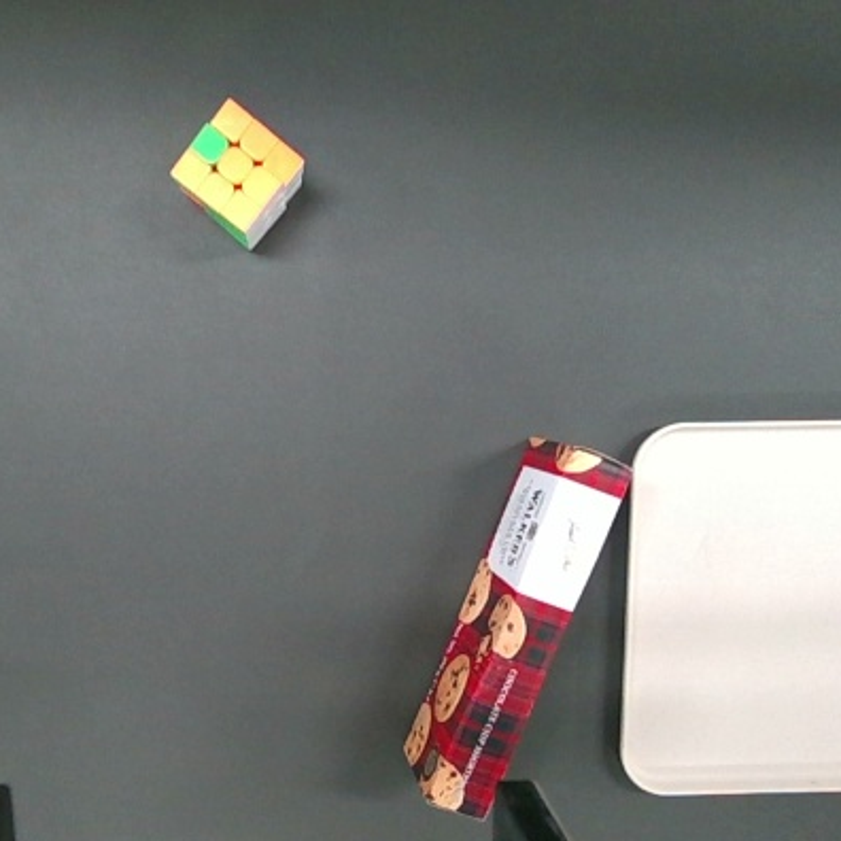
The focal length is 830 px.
How long is the red cookie box, as best you can tell in inches? Just the number. Answer: 9.1
Using depth, how far is the red cookie box at (x=519, y=623) from the colour cube at (x=236, y=170) in inches? Just the number. Answer: 12.3
Which is the more faraway one, the red cookie box or the pale pink tray? Answer: pale pink tray
